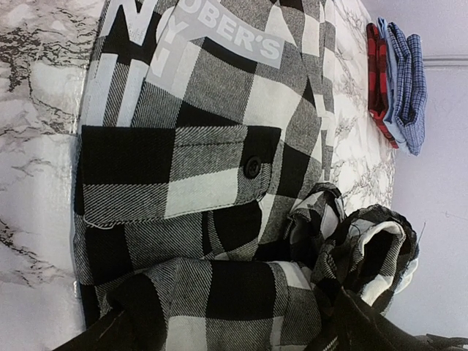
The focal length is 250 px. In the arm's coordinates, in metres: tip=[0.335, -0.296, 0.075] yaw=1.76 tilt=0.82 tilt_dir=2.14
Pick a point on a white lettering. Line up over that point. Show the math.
White lettering: at (228, 25)
Going straight down, the gripper lands at: (209, 288)
Error right in the picture ~ 0.043 m
Error up in the picture ~ 0.143 m
Picture right, in the arm's axes = (cos(yaw), sin(yaw)) = (cos(1.76), sin(1.76)) = (-0.188, 0.982)
Picture up, in the arm's axes = (-sin(yaw), cos(yaw)) = (-0.982, -0.188)
Move = error right * picture right + error up * picture up = 0.043 * (-0.188, 0.982) + 0.143 * (-0.982, -0.188) = (-0.149, 0.015) m
New position = tip + move = (0.335, -0.296) + (-0.149, 0.015) = (0.186, -0.281) m
Length of the move = sqrt((-0.149)**2 + 0.015**2) = 0.150 m
Lined up already (within 0.02 m)? 0.150 >= 0.02, so no
